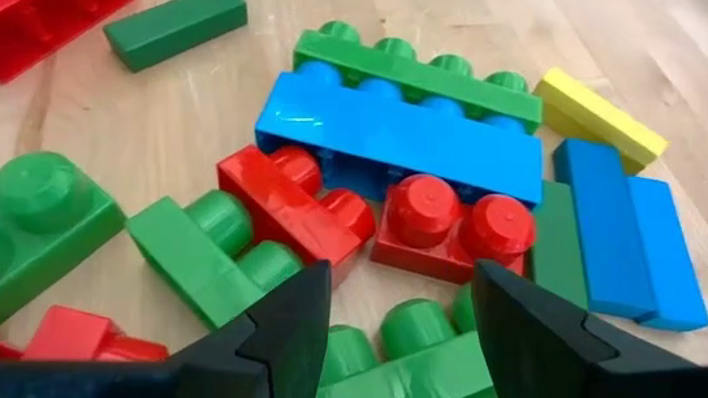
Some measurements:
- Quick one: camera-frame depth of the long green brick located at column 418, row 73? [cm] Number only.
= 21.0
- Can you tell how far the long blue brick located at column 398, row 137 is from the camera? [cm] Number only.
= 18.7
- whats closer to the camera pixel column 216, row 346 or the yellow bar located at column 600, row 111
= pixel column 216, row 346
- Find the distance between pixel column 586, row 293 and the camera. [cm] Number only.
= 17.7
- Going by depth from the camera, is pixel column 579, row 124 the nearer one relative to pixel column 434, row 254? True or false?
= False
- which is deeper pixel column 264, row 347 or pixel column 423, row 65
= pixel column 423, row 65
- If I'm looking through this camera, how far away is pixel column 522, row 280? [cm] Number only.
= 9.1
